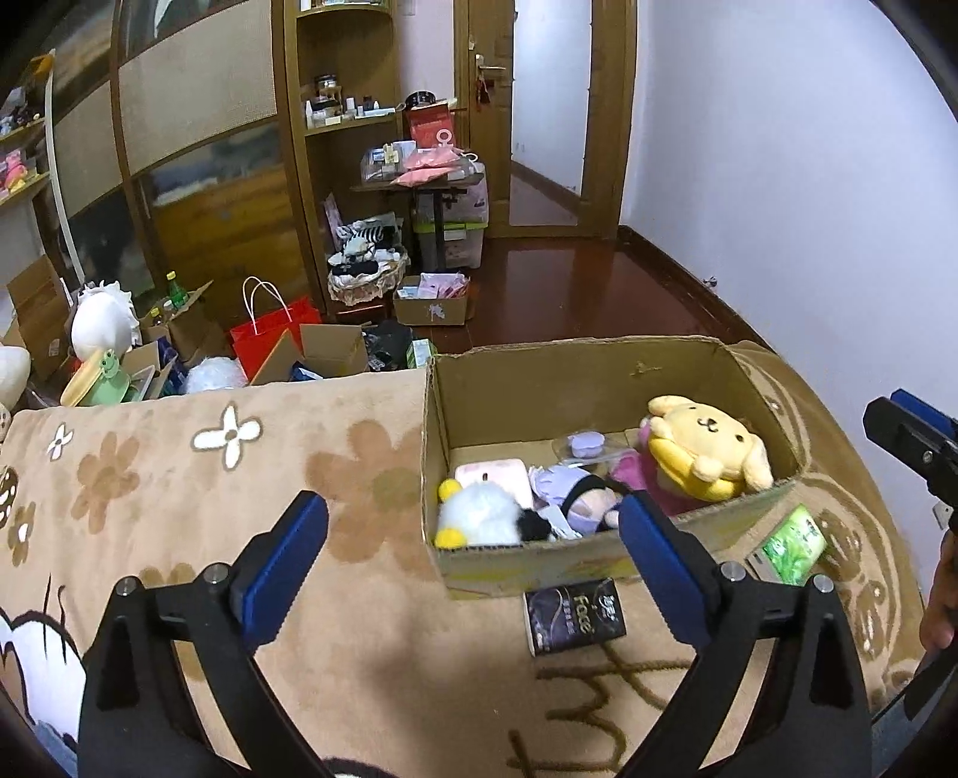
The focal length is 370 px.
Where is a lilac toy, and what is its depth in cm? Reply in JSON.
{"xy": [586, 445], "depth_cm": 28.4}
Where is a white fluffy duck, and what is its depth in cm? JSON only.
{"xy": [479, 520], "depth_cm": 18.4}
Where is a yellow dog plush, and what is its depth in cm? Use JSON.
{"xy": [706, 443], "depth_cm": 19.9}
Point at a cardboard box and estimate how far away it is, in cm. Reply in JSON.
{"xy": [575, 377], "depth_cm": 28.2}
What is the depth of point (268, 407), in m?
0.372
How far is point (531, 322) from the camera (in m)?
1.304
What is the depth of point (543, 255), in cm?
174.7
